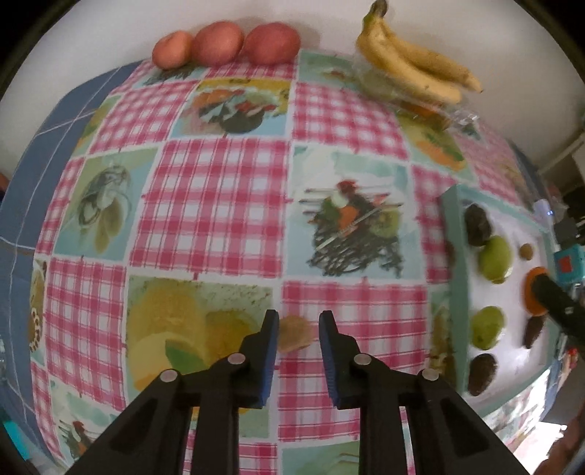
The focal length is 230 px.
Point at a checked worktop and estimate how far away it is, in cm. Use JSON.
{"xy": [219, 204], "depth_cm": 16.4}
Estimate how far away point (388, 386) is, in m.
0.062
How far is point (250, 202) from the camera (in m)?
0.168
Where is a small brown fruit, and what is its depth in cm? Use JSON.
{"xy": [294, 333], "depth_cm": 14.5}
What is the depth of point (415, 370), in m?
0.150
